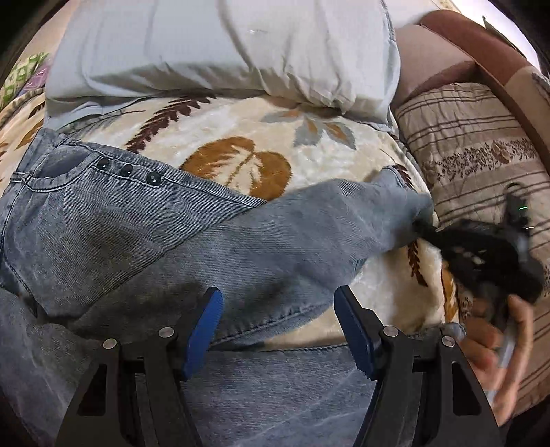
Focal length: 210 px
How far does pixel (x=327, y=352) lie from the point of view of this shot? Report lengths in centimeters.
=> Roughly 13.5 cm.
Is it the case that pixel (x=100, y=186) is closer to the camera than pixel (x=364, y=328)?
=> No.
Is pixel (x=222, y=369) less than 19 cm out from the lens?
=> Yes.
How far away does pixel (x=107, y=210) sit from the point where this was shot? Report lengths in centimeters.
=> Roughly 12.1 cm.
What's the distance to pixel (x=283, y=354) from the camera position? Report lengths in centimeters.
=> Roughly 12.7 cm.
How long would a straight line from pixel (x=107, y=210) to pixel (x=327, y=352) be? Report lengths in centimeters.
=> Roughly 19.6 cm.
